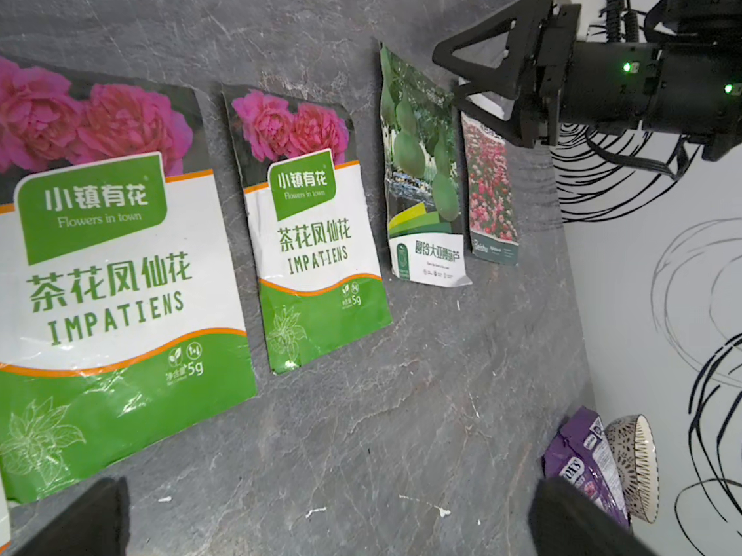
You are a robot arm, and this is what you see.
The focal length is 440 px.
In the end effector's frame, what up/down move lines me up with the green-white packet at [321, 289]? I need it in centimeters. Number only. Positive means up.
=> -5
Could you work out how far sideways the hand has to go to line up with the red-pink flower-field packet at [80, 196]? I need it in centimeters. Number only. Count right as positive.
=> -10
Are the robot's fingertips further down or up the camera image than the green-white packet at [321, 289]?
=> down
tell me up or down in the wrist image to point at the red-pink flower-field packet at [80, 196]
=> up
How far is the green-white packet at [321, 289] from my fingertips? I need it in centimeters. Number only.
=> 17
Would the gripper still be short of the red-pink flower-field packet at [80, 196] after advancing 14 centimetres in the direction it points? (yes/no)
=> no
